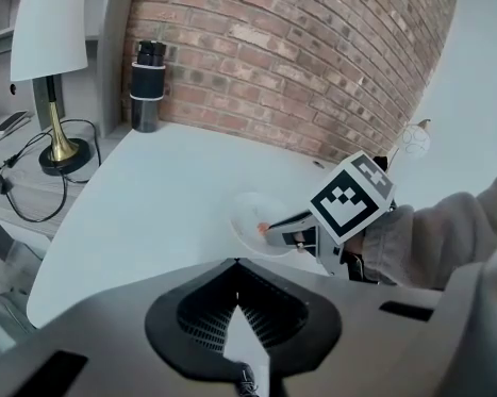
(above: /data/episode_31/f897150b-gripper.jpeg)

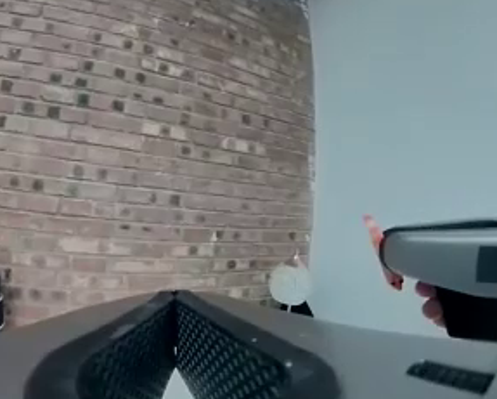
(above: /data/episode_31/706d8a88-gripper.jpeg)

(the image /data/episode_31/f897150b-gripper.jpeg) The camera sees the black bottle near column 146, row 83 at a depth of 11 in.
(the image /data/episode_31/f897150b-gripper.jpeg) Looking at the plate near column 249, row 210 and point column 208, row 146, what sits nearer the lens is the plate near column 249, row 210.
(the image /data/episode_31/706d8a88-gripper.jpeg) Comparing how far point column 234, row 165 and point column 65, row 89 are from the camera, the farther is point column 234, row 165.
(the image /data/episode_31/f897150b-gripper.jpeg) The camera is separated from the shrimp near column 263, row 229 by 12 in.
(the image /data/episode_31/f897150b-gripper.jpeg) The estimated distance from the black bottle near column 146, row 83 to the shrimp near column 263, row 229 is 17 in.
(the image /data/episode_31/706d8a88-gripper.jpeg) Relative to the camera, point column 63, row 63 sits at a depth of 24 in.
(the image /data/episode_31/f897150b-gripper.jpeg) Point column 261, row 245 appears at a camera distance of 11 in.
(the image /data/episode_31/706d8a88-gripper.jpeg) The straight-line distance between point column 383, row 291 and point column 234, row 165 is 30 in.
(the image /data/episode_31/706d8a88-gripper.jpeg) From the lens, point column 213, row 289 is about 38 in away.
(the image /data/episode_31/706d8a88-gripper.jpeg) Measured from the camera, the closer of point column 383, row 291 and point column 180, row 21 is point column 180, row 21.
